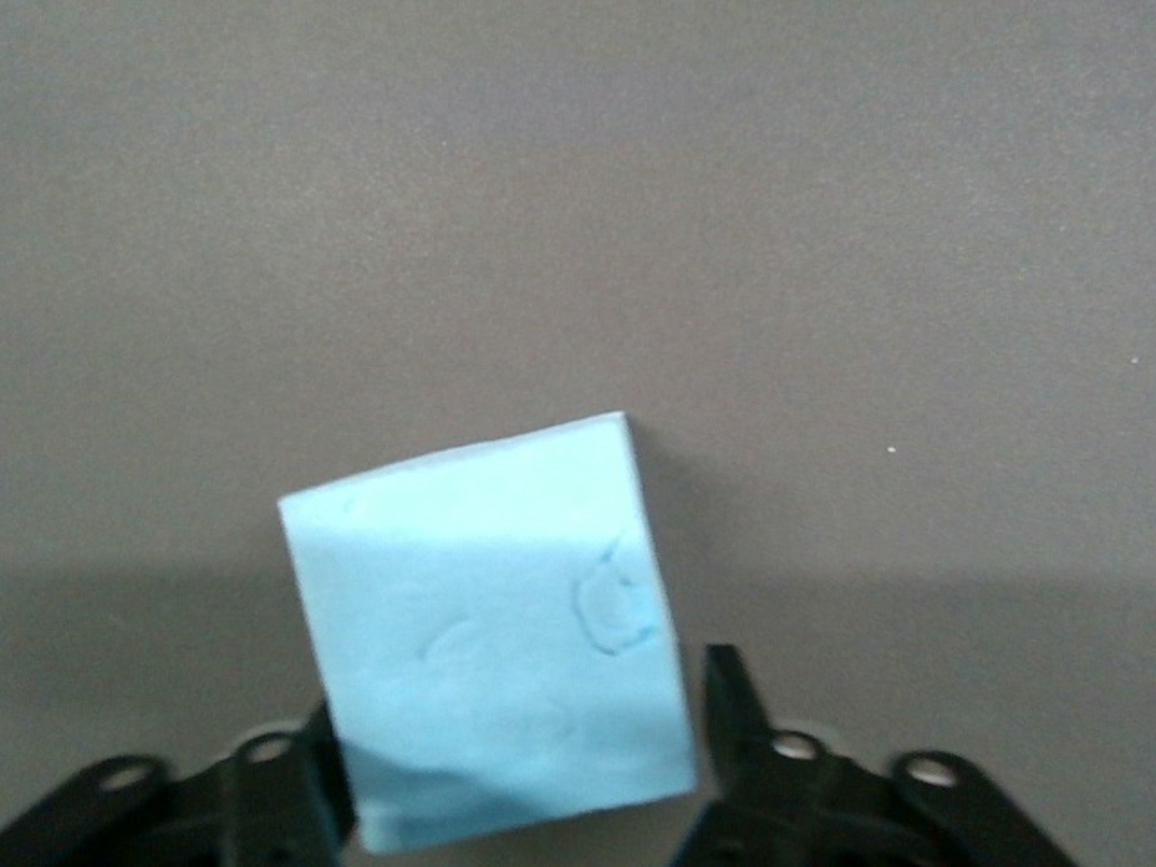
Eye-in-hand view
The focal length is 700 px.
Please check if the light blue block at (479, 582)'s width goes beyond 3 cm. Format: JSON
Answer: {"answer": true}
